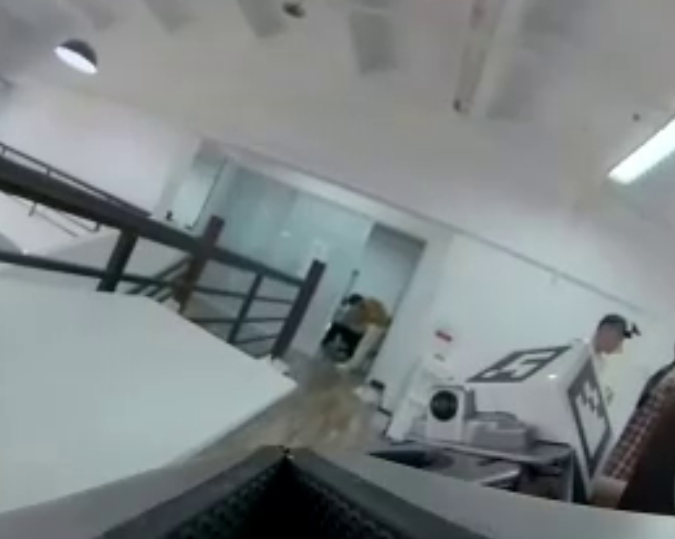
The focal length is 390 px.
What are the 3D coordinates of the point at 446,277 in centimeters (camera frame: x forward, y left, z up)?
(401.4, -111.5, -8.1)

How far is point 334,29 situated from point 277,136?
1.386m

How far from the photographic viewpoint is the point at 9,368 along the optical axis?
0.455 metres

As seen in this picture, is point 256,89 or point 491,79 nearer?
point 491,79

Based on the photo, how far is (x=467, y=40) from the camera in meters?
3.093

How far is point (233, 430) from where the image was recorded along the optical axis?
70.7 cm

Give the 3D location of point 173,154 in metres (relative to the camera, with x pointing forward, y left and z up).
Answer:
(4.832, 2.168, 1.548)

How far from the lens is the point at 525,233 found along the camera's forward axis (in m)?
3.958

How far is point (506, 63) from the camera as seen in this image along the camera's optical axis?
10.823 ft

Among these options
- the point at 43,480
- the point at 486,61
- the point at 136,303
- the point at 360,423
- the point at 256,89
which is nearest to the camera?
the point at 43,480

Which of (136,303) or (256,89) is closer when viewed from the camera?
(136,303)

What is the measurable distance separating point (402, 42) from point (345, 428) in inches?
153.50

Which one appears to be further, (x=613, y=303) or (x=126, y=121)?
(x=126, y=121)

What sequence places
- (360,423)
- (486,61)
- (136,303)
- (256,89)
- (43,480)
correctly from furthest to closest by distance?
1. (256,89)
2. (360,423)
3. (486,61)
4. (136,303)
5. (43,480)

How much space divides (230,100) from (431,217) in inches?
111.72

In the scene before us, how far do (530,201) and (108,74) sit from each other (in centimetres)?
586.3

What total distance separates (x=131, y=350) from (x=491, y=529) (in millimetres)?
892

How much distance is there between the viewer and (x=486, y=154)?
411.8 centimetres

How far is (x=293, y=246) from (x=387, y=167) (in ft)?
7.124

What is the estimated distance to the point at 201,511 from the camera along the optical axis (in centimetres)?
7.1

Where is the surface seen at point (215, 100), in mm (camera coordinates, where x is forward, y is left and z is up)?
(4610, 1523, 2182)

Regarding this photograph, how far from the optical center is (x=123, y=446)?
0.459 metres

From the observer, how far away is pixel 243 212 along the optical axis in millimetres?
5916
